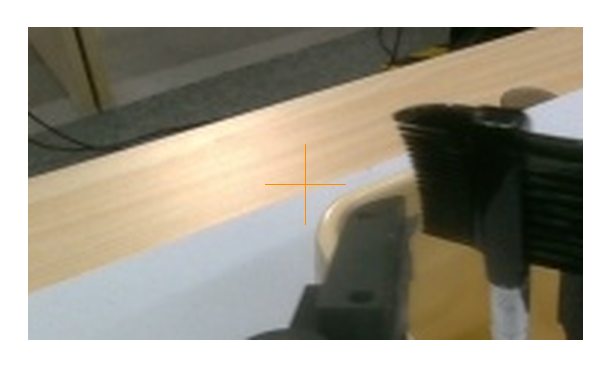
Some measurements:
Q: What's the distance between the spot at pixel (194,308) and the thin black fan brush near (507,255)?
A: roughly 0.203m
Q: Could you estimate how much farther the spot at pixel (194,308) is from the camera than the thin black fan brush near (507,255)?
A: It's 0.185m deeper.
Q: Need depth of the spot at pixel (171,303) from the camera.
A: Around 0.275m.
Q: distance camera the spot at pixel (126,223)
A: It's roughly 0.340m from the lens.
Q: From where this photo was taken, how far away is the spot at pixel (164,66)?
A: The spot at pixel (164,66) sits about 1.584m away.
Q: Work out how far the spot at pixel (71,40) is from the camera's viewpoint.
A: I'd say 1.377m.
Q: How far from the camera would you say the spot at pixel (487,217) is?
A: Somewhere near 0.089m.
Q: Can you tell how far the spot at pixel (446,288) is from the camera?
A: Estimated at 0.213m.
